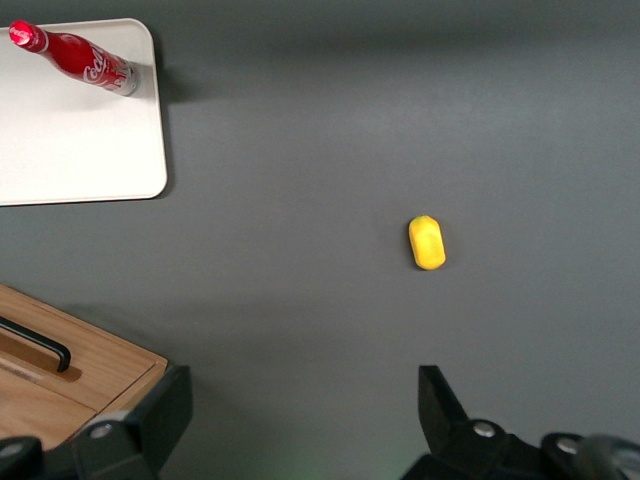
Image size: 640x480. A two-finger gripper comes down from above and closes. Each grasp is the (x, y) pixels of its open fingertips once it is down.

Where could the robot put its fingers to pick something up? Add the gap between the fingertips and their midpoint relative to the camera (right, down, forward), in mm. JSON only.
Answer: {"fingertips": [[403, 246], [444, 237]], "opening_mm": 63, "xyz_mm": [151, 2, 587]}

